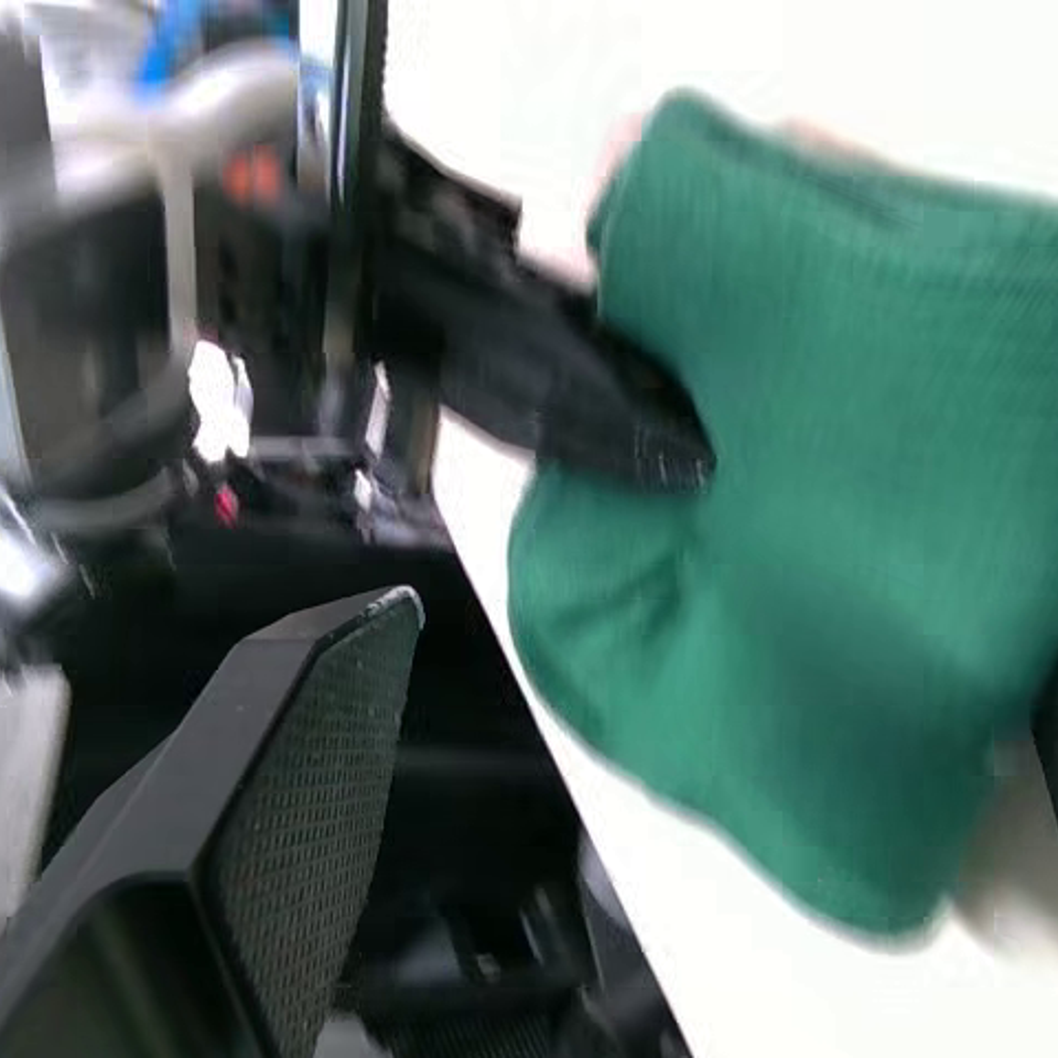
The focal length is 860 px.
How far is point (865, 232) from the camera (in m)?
0.09
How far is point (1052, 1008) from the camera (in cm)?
9.1
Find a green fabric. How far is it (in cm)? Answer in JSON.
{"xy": [937, 375], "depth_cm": 8.5}
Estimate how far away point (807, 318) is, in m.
0.10
